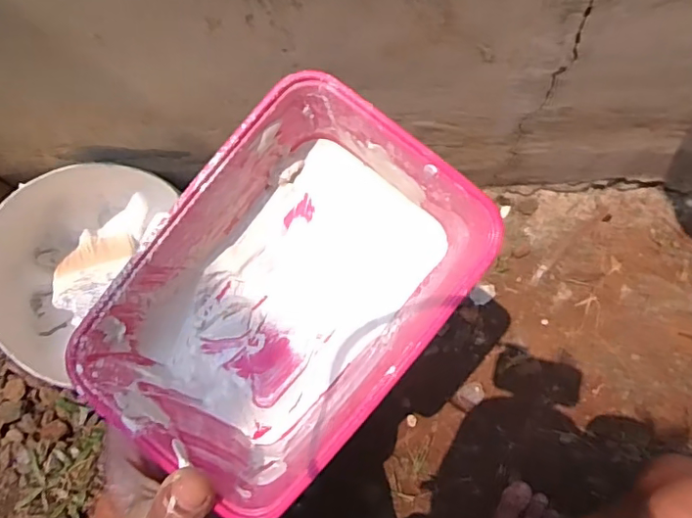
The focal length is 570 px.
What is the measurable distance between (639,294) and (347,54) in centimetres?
51.1

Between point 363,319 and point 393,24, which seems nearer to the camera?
point 363,319

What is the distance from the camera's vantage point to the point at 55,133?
584 mm

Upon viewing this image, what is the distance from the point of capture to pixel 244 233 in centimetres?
29.3

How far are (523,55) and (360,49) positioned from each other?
13.1 cm

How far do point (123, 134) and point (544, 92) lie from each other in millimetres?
408

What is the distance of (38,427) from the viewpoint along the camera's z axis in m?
0.685

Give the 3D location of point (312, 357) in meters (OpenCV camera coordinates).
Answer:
(-0.017, 0.050, 0.289)

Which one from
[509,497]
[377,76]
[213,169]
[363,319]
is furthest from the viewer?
[509,497]

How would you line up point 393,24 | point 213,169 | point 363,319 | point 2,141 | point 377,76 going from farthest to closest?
point 2,141, point 377,76, point 393,24, point 363,319, point 213,169

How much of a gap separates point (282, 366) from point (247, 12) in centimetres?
25.7

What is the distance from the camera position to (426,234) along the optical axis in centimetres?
28.3

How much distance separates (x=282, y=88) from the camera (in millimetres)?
241

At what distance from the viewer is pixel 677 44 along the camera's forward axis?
1.494 feet

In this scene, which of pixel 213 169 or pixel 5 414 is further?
pixel 5 414

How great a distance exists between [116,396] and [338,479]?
48.7 cm

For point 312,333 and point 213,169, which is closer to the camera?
point 213,169

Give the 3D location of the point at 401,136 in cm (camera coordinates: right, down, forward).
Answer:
(2.3, -5.1, 24.2)

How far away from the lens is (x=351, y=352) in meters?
0.289

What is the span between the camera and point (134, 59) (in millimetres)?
457

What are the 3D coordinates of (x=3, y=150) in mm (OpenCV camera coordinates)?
(-373, -118, 610)

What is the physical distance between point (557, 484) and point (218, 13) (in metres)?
0.627

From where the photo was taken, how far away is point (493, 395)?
71.8 cm
